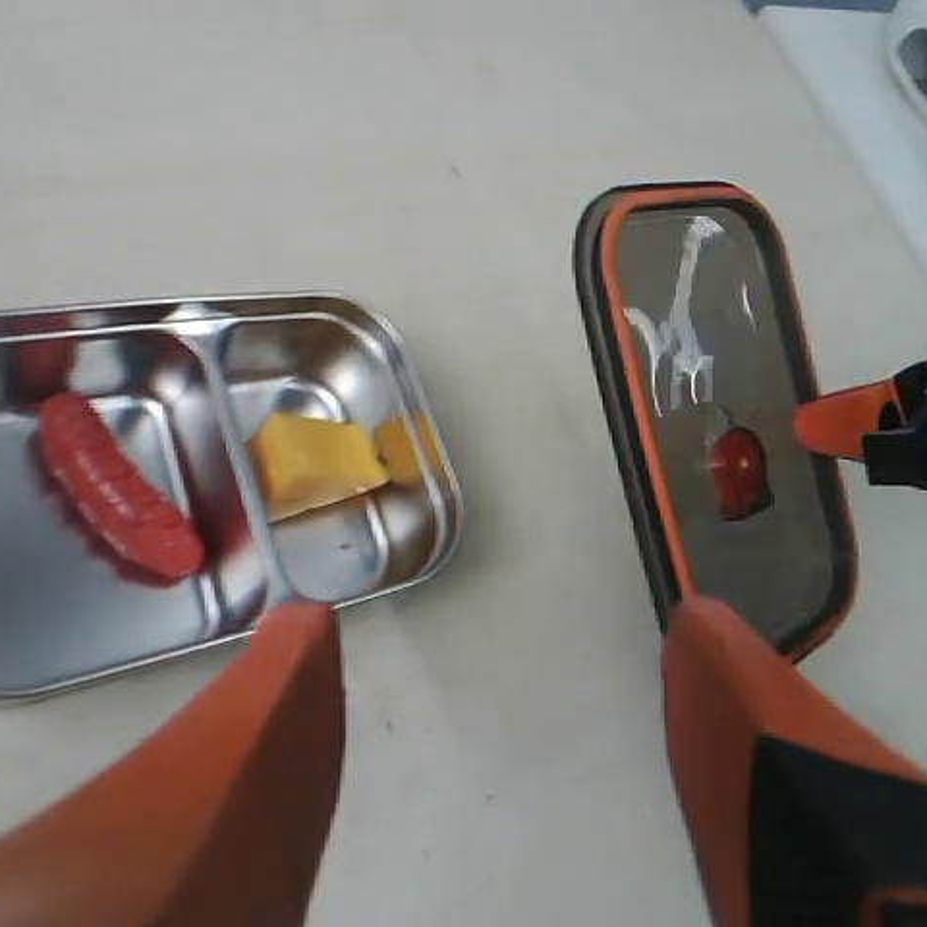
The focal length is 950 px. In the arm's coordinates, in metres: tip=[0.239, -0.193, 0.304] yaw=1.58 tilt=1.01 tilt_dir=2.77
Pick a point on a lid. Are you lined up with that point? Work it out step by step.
Lid: pixel (698, 342)
Going straight down, the gripper lands at: (57, 892)
Error right in the image ≈ 0.194 m
Error up in the image ≈ 0.218 m
Image right, in the arm's axes = (cos(yaw), sin(yaw)) = (cos(1.58), sin(1.58)) = (-0.009, 1.000)
Image up, in the arm's axes = (-sin(yaw), cos(yaw)) = (-1.000, -0.009)
Move = error right × image right + error up × image up = 0.194 × (-0.009, 1.000) + 0.218 × (-1.000, -0.009) = (-0.220, 0.192) m
Target = tip + move = (0.239, -0.193) + (-0.220, 0.192) = (0.019, -0.001) m
Length of the move = √((-0.220)² + 0.192²) = 0.292 m
Lined up (within 0.02 m)? 0.292 ≥ 0.02, so no
